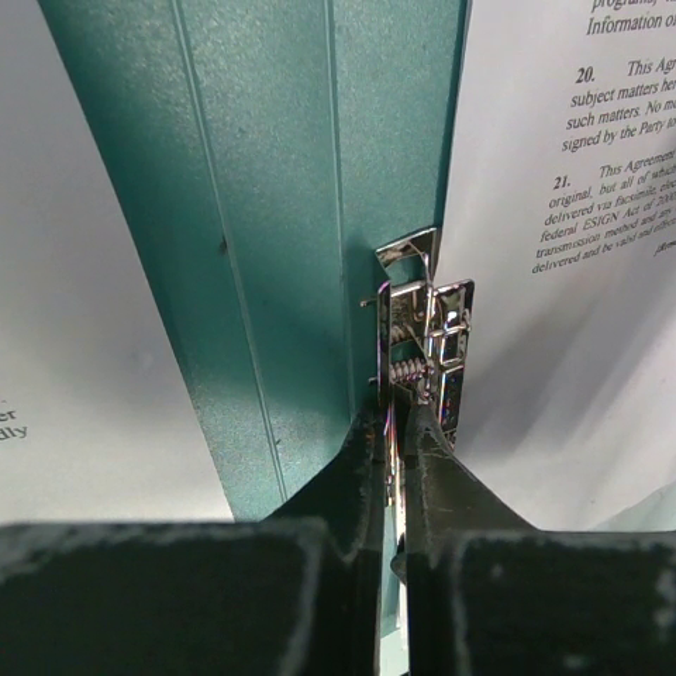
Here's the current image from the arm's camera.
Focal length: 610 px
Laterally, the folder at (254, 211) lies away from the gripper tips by 2.1 centimeters to the left.
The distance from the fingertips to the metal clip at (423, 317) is 3.3 centimeters.
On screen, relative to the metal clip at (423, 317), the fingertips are lower.
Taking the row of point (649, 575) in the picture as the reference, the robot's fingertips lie above it.
